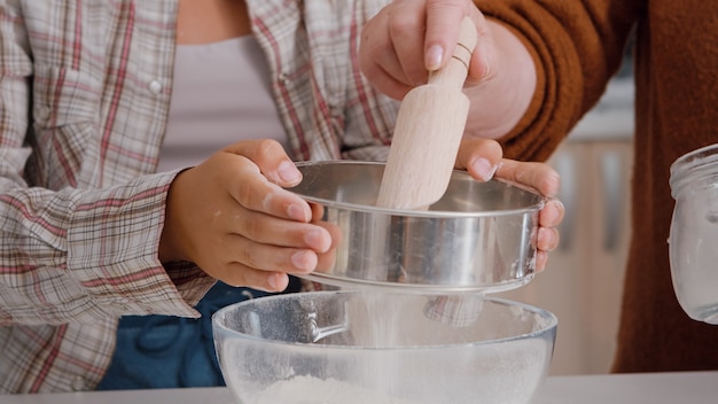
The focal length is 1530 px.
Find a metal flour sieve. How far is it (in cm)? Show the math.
Location: (428, 237)
Edges: (290, 188), (533, 248)
Size in pixels = sqrt((533 - 290)^2 + (248 - 188)^2) = 250 px
Actual size ≈ 18.0 cm
Distance = focal length * actual size / size in pixels = 1530 * 18.0 / 250 = 110.2 cm
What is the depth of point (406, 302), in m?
1.229
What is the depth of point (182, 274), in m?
1.346
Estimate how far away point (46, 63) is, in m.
1.580
